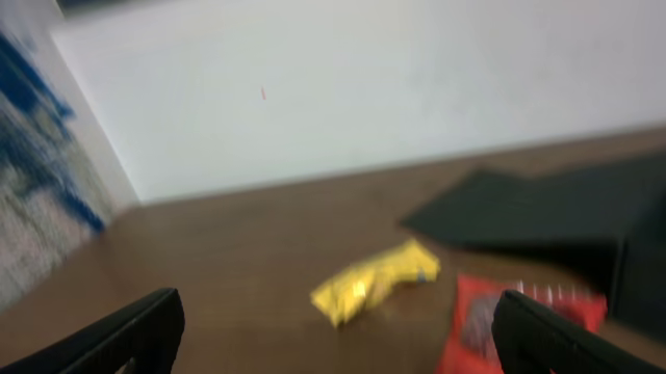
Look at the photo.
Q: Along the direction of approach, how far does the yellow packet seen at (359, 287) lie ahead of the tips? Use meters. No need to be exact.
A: 0.18 meters in the pointing direction.
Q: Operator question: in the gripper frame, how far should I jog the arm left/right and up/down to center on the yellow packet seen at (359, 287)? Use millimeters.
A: Move the gripper 23 millimeters right and 154 millimeters down.
